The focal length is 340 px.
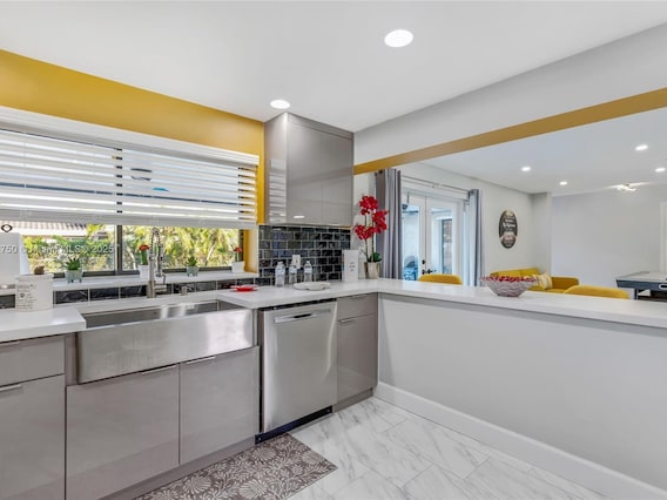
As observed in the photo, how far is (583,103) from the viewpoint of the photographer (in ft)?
6.28

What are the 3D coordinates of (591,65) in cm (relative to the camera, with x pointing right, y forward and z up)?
(144, 188, 103)

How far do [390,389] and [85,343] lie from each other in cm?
213

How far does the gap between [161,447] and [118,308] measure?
0.86 meters

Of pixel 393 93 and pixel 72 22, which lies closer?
pixel 72 22

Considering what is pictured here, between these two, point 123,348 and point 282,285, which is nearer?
point 123,348

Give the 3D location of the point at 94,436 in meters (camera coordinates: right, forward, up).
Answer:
(-1.11, 1.61, -0.87)

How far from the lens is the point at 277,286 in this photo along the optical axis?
288 cm

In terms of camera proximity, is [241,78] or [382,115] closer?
[241,78]

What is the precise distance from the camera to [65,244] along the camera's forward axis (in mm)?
2251

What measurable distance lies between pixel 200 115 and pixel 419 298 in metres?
2.18

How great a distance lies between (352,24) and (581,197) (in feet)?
26.5

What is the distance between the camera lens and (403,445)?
7.16 feet

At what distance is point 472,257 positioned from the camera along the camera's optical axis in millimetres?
5576

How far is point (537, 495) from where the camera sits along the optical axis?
5.62 ft

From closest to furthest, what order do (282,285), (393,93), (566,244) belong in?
(393,93), (282,285), (566,244)

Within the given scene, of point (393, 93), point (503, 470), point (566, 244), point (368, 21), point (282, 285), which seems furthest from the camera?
point (566, 244)

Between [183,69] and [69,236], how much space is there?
131cm

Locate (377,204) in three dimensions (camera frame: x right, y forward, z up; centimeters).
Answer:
(49, 375, 50)

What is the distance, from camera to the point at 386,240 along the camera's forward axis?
3845mm

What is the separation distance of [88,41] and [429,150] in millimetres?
2319

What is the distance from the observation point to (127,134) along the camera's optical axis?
7.44 ft

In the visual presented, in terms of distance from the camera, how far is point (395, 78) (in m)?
2.18
